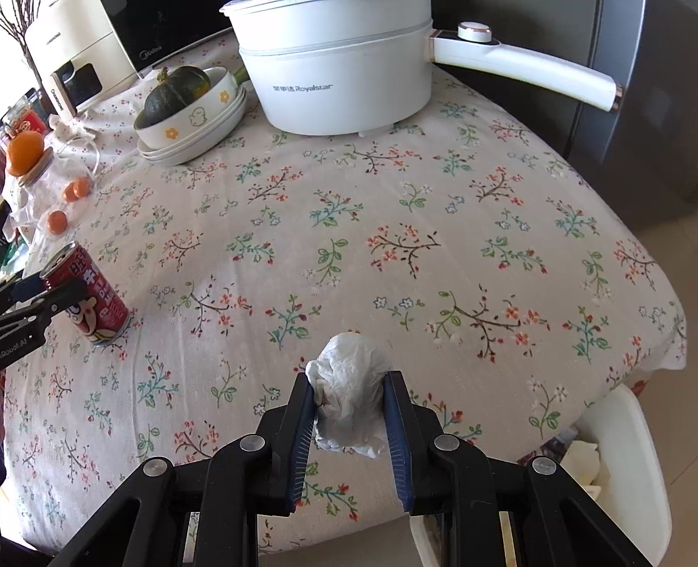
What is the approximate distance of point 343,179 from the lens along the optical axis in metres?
0.286

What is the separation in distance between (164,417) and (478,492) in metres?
0.230

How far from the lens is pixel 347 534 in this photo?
149 millimetres

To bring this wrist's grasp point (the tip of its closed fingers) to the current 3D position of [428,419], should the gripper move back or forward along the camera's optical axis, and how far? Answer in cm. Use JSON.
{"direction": "back", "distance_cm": 3.9}

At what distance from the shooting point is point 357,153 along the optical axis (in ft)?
0.995

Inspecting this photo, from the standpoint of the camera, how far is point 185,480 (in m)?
0.063

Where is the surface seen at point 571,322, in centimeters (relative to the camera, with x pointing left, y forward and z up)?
(-15.8, 18.3, -2.1)

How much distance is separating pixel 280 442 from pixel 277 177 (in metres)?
0.282

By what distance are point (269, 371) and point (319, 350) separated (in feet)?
0.124

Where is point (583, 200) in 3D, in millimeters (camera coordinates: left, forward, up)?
(-225, 232, 89)

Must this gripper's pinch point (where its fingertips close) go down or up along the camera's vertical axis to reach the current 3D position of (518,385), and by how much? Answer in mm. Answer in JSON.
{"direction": "down", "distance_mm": 22}

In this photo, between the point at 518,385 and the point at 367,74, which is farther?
the point at 367,74

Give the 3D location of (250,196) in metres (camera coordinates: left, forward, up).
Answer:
(0.100, 0.296, 0.098)

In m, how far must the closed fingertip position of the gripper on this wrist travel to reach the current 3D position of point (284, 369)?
0.089

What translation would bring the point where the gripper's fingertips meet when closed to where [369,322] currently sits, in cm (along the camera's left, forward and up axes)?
(-1.2, 8.2, 1.7)

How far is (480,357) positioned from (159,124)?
0.415m

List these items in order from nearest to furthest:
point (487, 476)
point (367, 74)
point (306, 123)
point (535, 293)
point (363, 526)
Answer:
point (487, 476)
point (363, 526)
point (535, 293)
point (367, 74)
point (306, 123)

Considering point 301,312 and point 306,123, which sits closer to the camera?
point 301,312

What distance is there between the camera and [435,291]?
21.4 centimetres

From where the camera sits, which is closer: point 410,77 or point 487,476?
point 487,476

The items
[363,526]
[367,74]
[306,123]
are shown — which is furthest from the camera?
[306,123]

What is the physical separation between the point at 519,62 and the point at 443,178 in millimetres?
154

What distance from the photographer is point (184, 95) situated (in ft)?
0.972

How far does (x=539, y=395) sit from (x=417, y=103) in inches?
12.29

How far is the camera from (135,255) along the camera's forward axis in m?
0.292

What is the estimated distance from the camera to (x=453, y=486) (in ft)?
0.197

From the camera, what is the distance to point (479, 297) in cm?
20.6
